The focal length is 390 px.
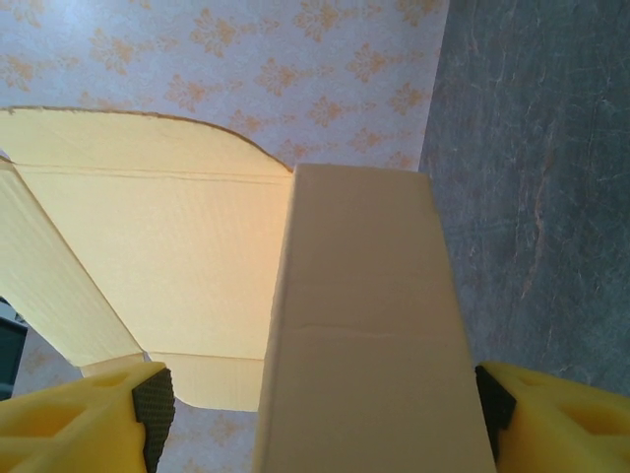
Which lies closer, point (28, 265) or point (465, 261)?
point (28, 265)

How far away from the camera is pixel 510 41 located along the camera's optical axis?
34.8 centimetres

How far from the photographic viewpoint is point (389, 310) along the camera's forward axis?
0.083 meters

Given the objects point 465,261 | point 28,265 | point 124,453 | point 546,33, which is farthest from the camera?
point 465,261

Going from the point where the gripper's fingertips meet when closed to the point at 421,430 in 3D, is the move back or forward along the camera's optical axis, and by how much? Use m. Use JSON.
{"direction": "back", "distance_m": 0.026}

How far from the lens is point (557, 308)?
1.154ft

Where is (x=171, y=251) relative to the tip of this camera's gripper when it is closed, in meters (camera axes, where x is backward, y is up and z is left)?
(-0.065, 0.028, 0.061)

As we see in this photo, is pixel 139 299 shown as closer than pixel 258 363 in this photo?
Yes

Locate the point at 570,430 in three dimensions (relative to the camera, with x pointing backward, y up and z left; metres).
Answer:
(-0.060, -0.031, -0.040)

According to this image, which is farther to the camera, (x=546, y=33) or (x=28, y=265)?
(x=546, y=33)

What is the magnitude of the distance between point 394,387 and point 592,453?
3.1 centimetres

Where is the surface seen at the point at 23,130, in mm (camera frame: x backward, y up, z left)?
(-109, 29, 85)

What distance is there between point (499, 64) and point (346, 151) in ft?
1.019

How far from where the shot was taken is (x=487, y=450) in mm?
65

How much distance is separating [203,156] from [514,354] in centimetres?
45.9

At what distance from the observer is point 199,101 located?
529 millimetres

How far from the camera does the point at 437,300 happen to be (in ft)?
0.281

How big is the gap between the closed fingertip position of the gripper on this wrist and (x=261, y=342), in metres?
0.121

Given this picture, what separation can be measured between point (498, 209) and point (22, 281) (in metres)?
0.426

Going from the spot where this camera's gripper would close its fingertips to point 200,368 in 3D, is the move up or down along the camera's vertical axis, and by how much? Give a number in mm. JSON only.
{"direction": "down", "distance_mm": 45}

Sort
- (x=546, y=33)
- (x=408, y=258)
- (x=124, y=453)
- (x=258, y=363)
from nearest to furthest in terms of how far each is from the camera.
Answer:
(x=124, y=453) < (x=408, y=258) < (x=258, y=363) < (x=546, y=33)

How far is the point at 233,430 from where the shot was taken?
0.755 m

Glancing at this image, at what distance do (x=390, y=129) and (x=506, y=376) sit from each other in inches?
23.04

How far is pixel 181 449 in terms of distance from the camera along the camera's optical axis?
29.06 inches

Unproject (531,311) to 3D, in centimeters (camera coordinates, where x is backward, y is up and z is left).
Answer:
(-40.0, -8.2, -22.2)

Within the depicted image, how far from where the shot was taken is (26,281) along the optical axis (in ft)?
0.569

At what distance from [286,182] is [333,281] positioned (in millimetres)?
49
